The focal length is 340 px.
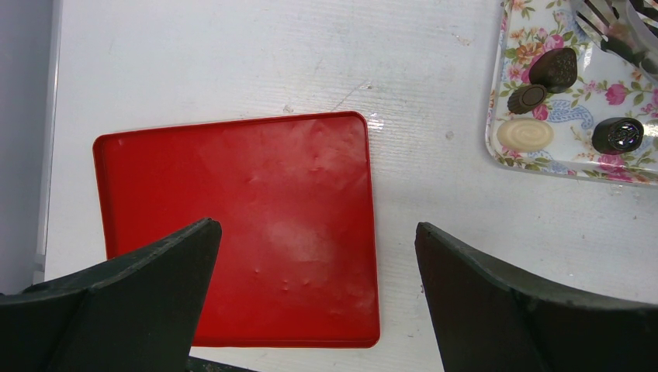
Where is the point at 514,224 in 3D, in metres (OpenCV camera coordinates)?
(0.153, 0.028, 0.273)

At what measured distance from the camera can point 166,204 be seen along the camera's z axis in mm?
311

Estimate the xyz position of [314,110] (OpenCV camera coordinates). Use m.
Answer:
(-0.011, -0.069, 0.289)

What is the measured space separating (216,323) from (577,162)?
0.339m

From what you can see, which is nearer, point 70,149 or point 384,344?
point 384,344

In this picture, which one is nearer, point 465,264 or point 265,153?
point 465,264

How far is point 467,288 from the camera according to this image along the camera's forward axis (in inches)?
3.68

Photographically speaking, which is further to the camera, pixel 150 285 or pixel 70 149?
pixel 70 149

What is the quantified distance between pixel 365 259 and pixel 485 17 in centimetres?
22.0

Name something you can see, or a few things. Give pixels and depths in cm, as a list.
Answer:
- white worktop [233,62]: 29.5 cm
- flat red lid [240,225]: 30.3 cm

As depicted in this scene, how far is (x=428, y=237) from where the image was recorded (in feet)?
0.422

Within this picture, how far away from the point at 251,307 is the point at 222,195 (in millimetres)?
106

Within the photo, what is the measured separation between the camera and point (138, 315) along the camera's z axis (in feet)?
0.285

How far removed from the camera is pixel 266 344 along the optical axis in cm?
30.8

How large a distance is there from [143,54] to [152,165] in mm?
102

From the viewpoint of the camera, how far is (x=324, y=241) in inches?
11.58

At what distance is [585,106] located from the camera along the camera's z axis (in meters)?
0.256

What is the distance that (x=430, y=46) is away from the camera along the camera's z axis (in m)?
0.272
